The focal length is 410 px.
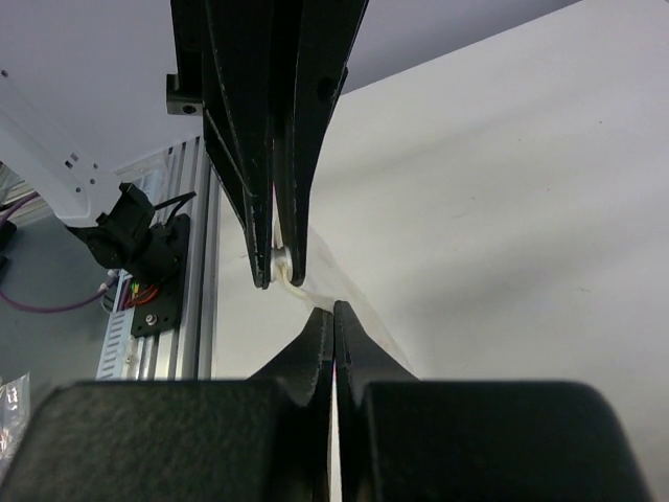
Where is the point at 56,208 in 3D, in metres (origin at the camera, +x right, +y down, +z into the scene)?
(-0.303, -0.050, 0.435)

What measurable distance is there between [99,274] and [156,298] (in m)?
0.159

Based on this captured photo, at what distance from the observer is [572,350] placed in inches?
14.04

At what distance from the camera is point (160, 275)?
553 mm

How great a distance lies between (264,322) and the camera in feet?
1.586

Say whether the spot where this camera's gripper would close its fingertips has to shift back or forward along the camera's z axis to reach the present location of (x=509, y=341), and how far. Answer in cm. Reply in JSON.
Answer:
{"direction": "forward", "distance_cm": 22.9}

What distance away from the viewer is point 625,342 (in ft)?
1.136

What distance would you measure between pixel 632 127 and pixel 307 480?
568mm

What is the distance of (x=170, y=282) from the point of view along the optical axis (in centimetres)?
55.8

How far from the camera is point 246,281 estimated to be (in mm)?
530

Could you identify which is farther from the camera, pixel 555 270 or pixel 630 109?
pixel 630 109

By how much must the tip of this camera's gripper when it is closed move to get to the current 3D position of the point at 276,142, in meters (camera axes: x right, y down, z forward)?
(-0.023, -0.065, 0.017)

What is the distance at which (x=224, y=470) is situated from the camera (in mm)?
30

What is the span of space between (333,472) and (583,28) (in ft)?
2.409

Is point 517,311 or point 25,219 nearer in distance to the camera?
point 517,311

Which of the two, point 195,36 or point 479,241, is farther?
point 479,241

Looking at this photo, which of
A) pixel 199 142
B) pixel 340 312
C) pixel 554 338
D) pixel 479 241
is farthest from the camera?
pixel 199 142

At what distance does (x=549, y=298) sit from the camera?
1.277 ft

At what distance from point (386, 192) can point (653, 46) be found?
40.1cm

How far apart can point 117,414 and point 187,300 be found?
54.1cm

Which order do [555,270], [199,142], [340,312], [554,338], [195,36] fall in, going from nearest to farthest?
1. [340,312]
2. [195,36]
3. [554,338]
4. [555,270]
5. [199,142]

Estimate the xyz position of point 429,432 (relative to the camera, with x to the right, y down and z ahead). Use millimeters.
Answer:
(7, 14, 32)

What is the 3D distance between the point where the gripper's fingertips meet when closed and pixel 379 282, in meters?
0.316

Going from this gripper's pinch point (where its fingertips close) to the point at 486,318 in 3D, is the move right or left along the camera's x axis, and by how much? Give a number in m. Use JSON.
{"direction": "right", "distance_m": 0.146}

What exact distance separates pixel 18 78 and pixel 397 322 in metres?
0.705

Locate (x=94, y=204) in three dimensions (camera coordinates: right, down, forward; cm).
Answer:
(-26.3, -5.5, 43.8)

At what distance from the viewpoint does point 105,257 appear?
19.35 inches
